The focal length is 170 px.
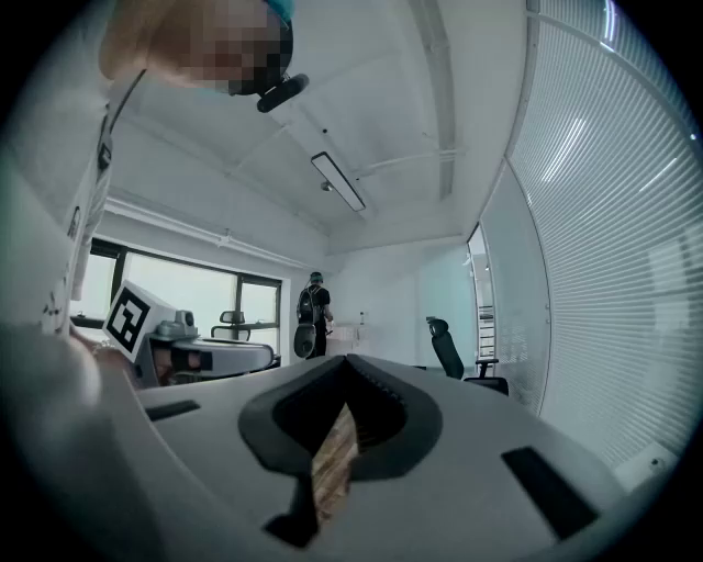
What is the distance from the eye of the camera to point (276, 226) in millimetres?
2807

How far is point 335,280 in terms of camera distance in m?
3.881

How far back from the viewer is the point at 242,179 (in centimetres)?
208.9

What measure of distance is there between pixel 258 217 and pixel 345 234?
6.892ft

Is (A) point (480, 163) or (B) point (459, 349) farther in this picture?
(B) point (459, 349)

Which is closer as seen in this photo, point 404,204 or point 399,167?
point 399,167

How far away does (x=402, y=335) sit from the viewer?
3.022 meters

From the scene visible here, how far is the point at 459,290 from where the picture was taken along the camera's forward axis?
2686 millimetres

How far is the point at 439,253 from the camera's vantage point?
116.21 inches

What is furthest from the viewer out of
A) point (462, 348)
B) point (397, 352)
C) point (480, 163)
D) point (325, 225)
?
point (325, 225)

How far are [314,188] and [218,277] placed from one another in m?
2.268

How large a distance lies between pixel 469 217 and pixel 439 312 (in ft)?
5.585

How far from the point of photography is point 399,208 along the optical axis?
3.521 meters

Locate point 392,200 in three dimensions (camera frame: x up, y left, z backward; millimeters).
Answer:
(1640, -903, -3339)

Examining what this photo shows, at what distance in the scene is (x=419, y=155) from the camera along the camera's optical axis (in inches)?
70.87

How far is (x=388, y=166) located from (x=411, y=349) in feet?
10.408

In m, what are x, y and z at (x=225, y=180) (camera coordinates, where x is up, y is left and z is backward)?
(1.416, 1.846, -1.906)

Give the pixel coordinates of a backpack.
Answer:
[308,302]
